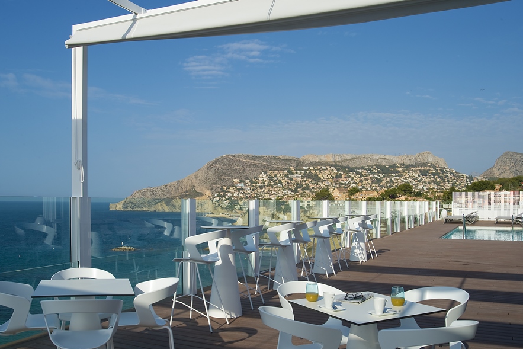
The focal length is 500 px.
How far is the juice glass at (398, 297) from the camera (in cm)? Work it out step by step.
Edges: (397, 286), (397, 306)
True size ≈ 13.3 cm
Apparent size = 306 − 286 = 20 px
Distance from the camera = focal length × true size / apparent size = 500 × 13.3 / 20 = 332.5 cm
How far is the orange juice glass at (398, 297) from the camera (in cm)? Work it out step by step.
Edges: (397, 286), (397, 306)
True size ≈ 13.3 cm
Apparent size = 306 − 286 = 20 px
Distance from the camera = focal length × true size / apparent size = 500 × 13.3 / 20 = 332.5 cm
